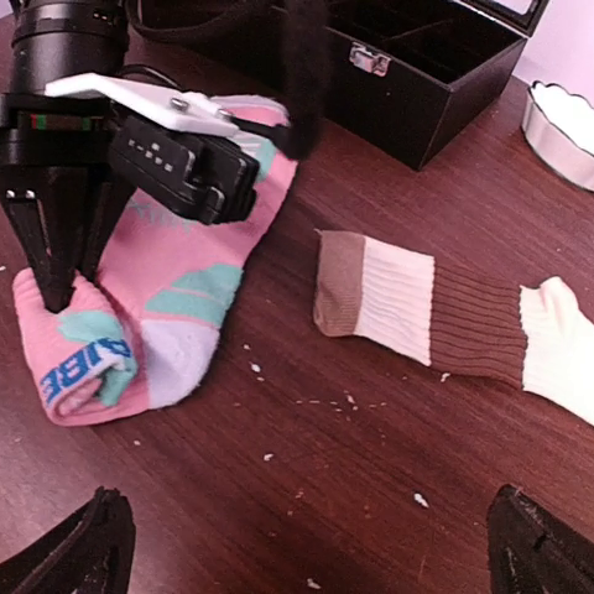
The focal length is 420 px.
the black box located at <399, 105> offset from the gripper tips along pointing direction (millimeters) ... 243
fingertip line-up move for the pink sock located at <170, 271> (millimeters; positive means right and down) ... (-72, -11)
the small metal latch located at <368, 61> left-right offset from the gripper axis (millimeters; count right as positive) ... 44
pre-approach fingertip alignment for the black box located at <399, 105> (millimeters; use signs: + is right and down) ... (67, -100)
forward distance from fingertips along the gripper's axis to the pink sock located at <170, 271> (millimeters) ... 141
